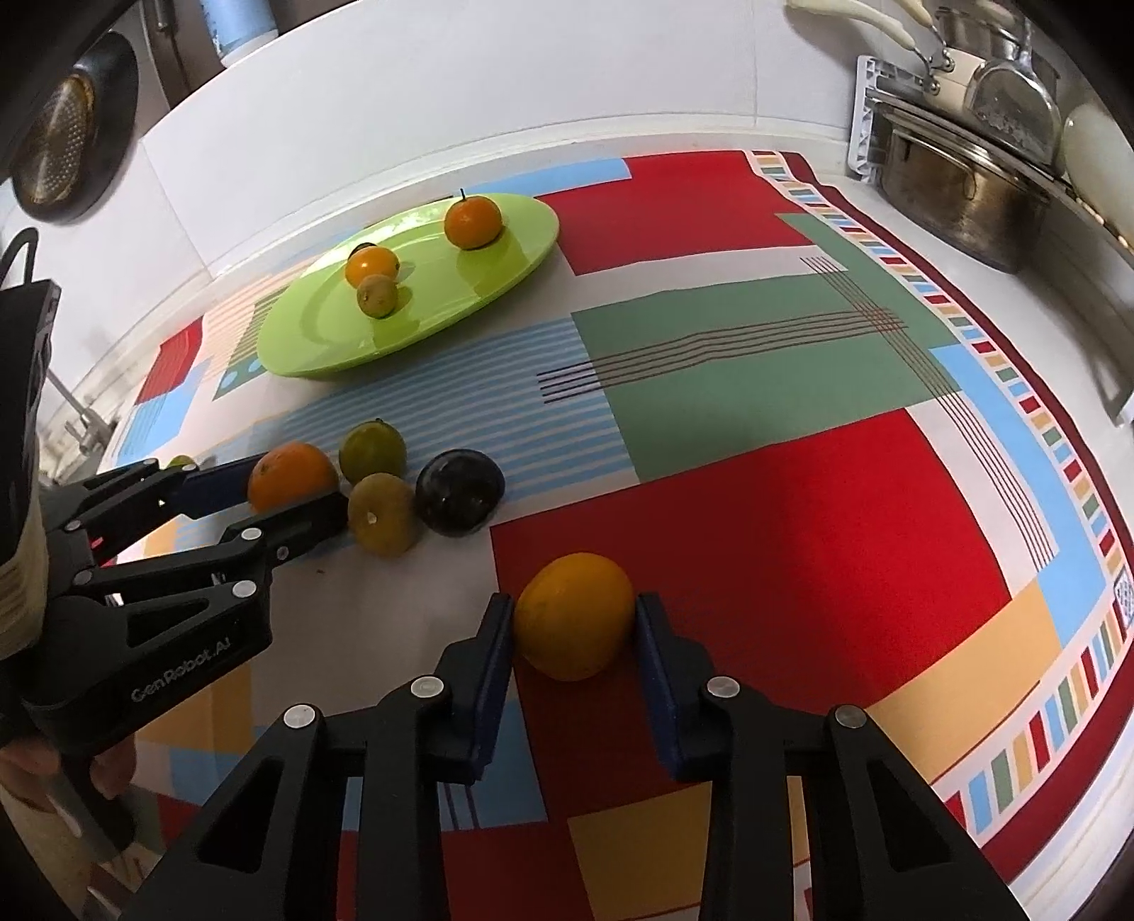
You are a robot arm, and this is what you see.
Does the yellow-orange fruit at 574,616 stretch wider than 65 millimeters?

No

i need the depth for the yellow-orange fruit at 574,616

3.9 inches

